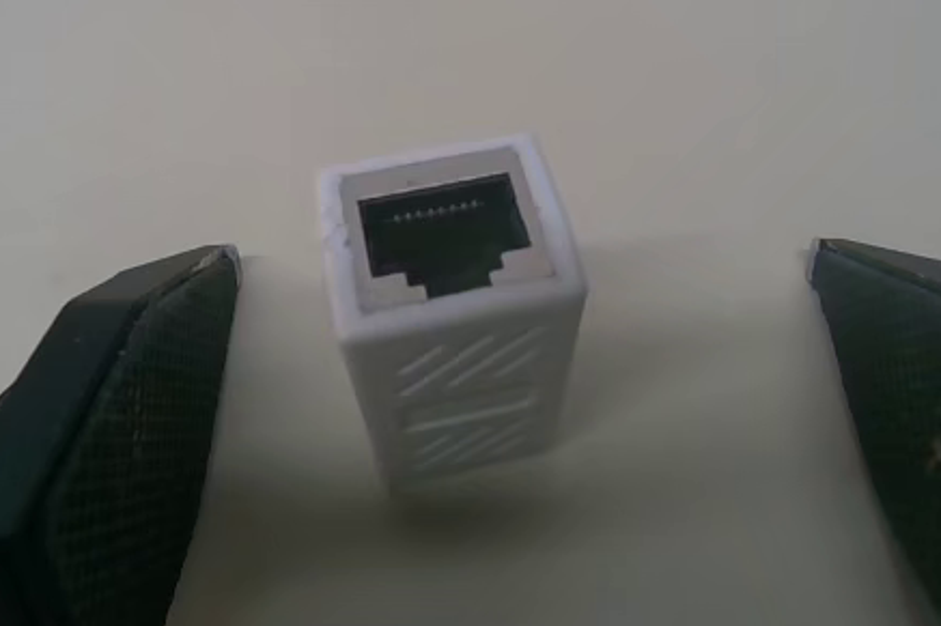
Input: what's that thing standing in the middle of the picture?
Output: it's a white plastic ethernet coupler with its socket facing up.
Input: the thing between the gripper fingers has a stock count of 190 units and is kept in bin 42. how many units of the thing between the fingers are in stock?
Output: there are 190 units in stock.
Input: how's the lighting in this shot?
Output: it's pretty dim and flat, with soft shadows.
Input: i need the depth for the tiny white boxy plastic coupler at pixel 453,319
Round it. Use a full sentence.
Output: The z-distance from the camera to the tiny white boxy plastic coupler at pixel 453,319 is 7 centimeters.
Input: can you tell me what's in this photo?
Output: a white ethernet coupler stands on end on a plain pale surface, with a dark gripper finger on either side.
